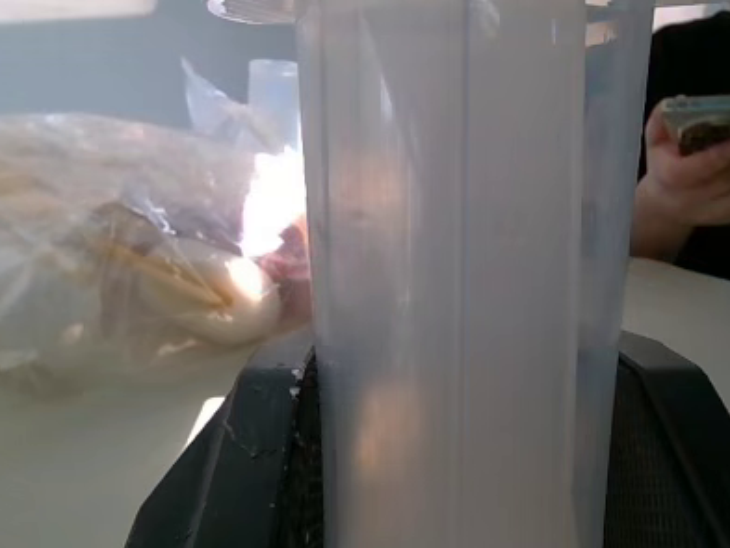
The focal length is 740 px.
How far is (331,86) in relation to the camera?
0.250 feet

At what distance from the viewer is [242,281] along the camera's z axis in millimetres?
425

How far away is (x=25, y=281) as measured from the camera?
40.1 centimetres

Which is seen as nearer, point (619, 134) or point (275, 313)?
point (619, 134)

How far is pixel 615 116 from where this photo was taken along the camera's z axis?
7.3 centimetres

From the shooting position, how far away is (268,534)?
0.062 m

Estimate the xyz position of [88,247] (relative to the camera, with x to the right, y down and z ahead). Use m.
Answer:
(-0.157, -0.015, 0.421)

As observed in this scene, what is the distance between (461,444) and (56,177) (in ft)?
1.487

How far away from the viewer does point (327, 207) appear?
7.9 centimetres

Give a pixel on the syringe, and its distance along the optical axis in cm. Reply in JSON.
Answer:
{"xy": [456, 307], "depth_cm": 7.2}

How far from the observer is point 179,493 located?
0.221 ft

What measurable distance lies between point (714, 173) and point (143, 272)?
1.373 feet

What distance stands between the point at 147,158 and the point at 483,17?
454mm

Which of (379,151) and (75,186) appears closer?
(379,151)

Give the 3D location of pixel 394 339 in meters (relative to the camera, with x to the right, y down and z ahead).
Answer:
(0.003, 0.007, 0.075)

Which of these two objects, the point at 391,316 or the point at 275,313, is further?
the point at 275,313

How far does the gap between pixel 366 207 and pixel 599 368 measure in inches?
1.18

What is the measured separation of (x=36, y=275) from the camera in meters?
0.402
